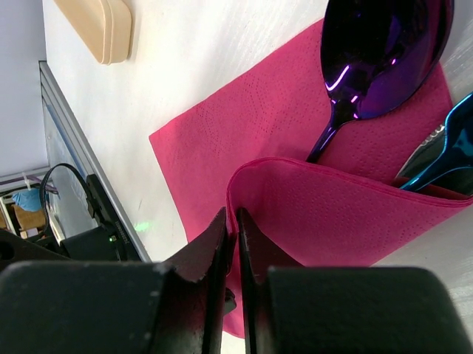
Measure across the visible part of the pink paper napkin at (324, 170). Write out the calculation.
Physical size ≈ 10.3 cm
Opposite edges: (259, 63), (378, 259)
Apparent size = √((378 - 259)² + (259 - 63)²) = 229 px
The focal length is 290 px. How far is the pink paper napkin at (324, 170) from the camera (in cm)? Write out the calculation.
Depth = focal length · physical size / apparent size = 290 · 10.3 / 229 = 13.0 cm
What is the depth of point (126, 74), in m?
0.247
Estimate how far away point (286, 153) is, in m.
0.142
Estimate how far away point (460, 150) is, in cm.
8.9
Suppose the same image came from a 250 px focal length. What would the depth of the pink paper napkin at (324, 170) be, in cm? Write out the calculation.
Depth = focal length · physical size / apparent size = 250 · 10.3 / 229 = 11.2 cm
